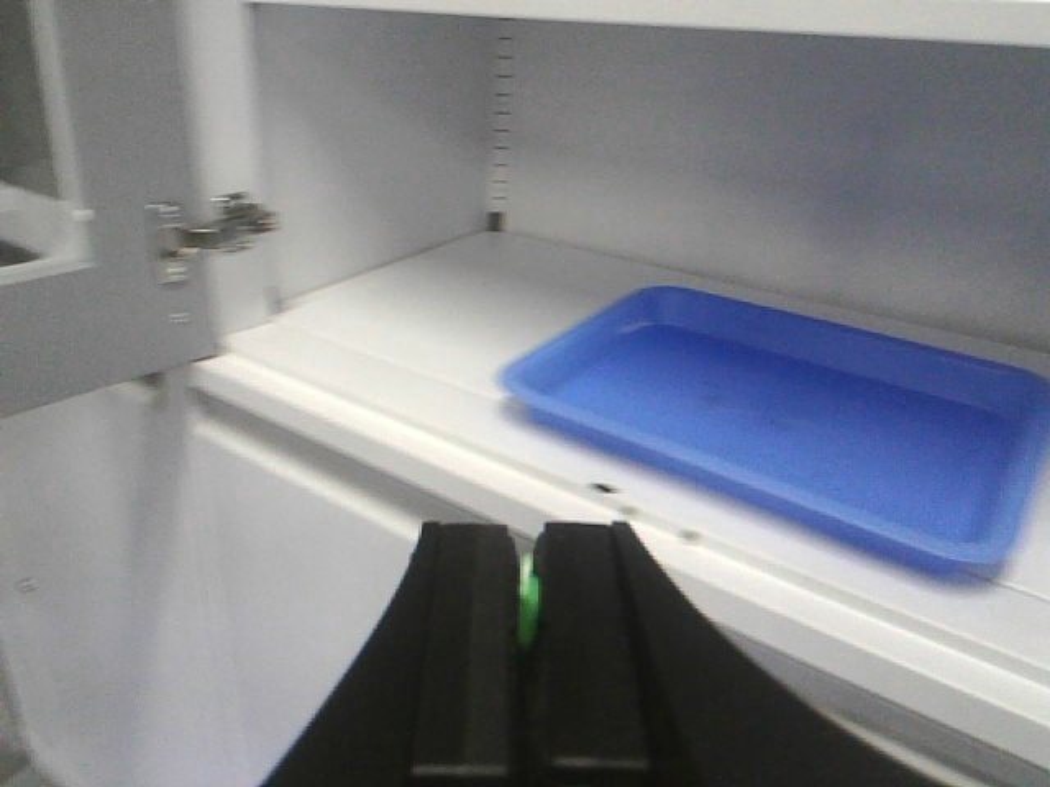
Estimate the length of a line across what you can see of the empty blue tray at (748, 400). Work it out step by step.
Real size ≈ 32.3 cm
Edges: (553, 339), (1033, 489)
Apparent size = √((1033 - 553)² + (489 - 339)²) = 503 px
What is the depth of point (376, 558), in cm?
60.6
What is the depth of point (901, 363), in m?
0.63
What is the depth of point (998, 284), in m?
0.71
